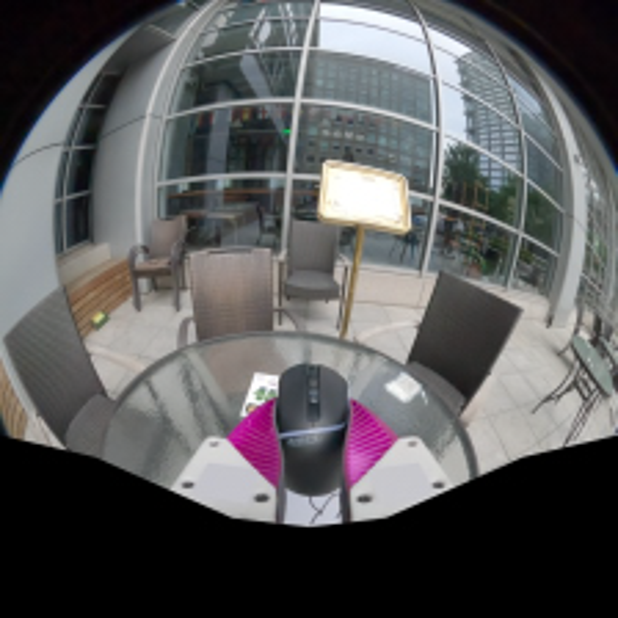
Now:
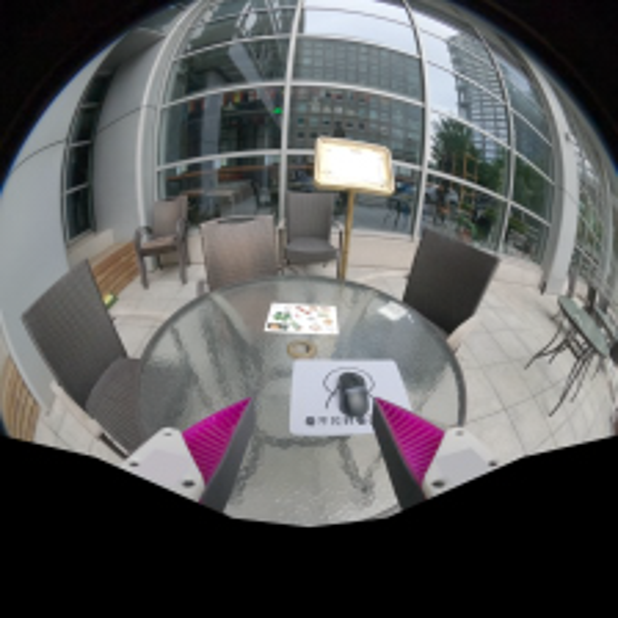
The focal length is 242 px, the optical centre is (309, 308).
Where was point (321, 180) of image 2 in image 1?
[327, 213]
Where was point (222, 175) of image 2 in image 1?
[227, 195]
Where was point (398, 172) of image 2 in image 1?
[411, 203]
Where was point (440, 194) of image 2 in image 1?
[448, 224]
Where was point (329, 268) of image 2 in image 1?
[332, 305]
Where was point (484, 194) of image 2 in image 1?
[493, 225]
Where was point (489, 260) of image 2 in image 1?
[511, 310]
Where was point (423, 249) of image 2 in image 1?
[437, 296]
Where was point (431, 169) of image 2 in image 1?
[442, 200]
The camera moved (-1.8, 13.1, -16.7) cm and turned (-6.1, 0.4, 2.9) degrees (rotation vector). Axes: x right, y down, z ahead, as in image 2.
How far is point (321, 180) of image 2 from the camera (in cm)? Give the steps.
In image 1: (327, 213)
Lens distortion: too large to triangulate
Depth: about 109.4 cm
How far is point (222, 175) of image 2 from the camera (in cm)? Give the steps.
In image 1: (227, 195)
Lens distortion: too large to triangulate
Depth: about 263.0 cm
